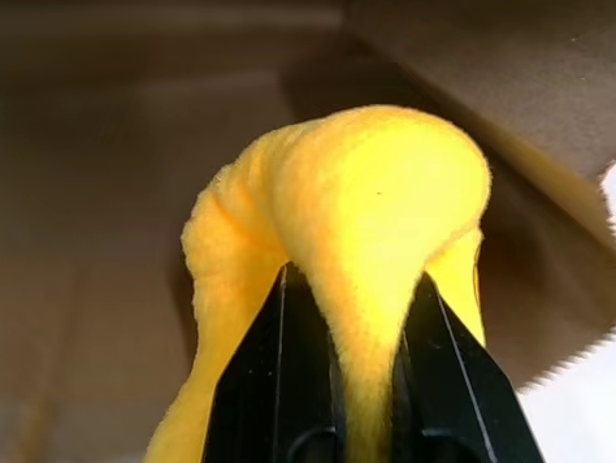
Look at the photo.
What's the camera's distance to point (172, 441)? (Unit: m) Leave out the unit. 0.096
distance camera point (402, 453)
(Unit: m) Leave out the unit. 0.063
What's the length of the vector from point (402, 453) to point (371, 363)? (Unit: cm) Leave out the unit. 1.1
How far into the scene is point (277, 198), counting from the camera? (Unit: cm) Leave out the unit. 8.5
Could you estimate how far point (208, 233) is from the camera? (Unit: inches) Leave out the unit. 4.5
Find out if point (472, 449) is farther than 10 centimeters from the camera no
